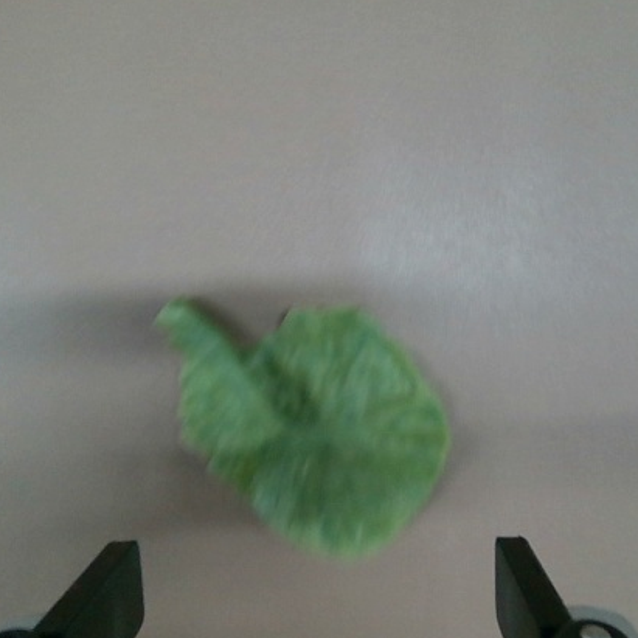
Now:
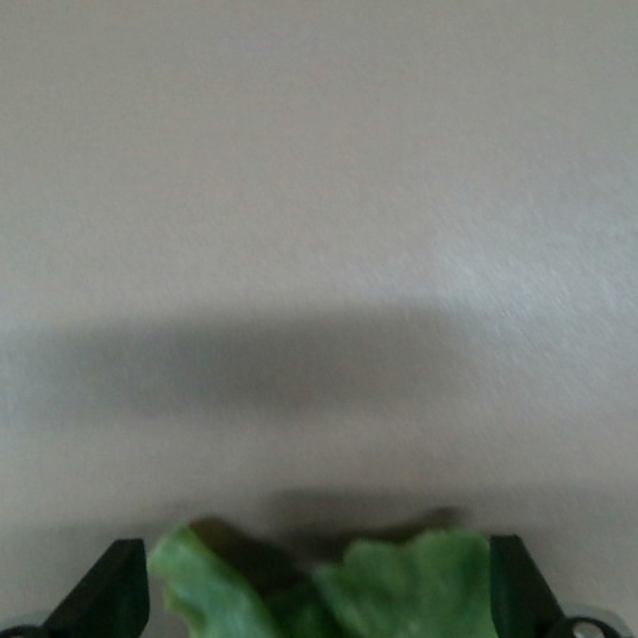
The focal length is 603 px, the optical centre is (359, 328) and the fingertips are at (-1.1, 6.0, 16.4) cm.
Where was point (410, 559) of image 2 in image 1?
[324, 315]
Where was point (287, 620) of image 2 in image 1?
[247, 359]
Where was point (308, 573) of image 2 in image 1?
[261, 335]
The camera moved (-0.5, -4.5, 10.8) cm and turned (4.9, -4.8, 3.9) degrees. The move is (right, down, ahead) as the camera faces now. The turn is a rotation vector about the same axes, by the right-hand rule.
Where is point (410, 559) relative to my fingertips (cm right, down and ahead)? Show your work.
Same point in image 1: (324, 315)
Lens distortion: small
Without the rotation = (324, 315) rotated by (-4.9, 4.8, -3.9) degrees = (375, 367)
Parallax in y = 367 - 559 = -192 px
Pixels from centre = 367 - 328 = 39 px
Depth = (focal length * move down - pixels from centre * move ahead) / parallax = (603 * (-4.5) - 39 * 10.8) / (-192) = (-2713.5 - 421.2) / (-192) = -3134.7 / (-192) = 16.3 cm
Right of the camera = (x - centre x) * depth / focal length = (410 - 359) * 16.3 / 603 = 1.4 cm
Down from the camera = (y - centre y) * depth / focal length = (559 - 328) * 16.3 / 603 = 6.2 cm
Offset = (right, down, depth) - fingertips = (1.4, 6.2, 16.3) - (-1.1, 6.0, 16.4) = (2.5, 0.2, -0.1) cm
Would the fingertips close on that exact spot? maybe
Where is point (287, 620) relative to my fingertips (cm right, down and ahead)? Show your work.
Same point in image 1: (247, 359)
Lens distortion: small
Without the rotation = (247, 359) rotated by (-4.9, 4.8, -3.9) degrees = (302, 416)
Parallax in y = 416 - 620 = -204 px
Pixels from centre = 416 - 328 = 88 px
Depth = (focal length * move down - pixels from centre * move ahead) / parallax = (603 * (-4.5) - 88 * 10.8) / (-204) = (-2713.5 - 950.4) / (-204) = -3663.9 / (-204) = 18.0 cm
Right of the camera = (x - centre x) * depth / focal length = (287 - 359) * 18.0 / 603 = -2.1 cm
Down from the camera = (y - centre y) * depth / focal length = (620 - 328) * 18.0 / 603 = 8.7 cm
Offset = (right, down, depth) - fingertips = (-2.1, 8.7, 18.0) - (-1.1, 6.0, 16.4) = (-1.0, 2.7, 1.6) cm
Would the fingertips close on that exact spot? no
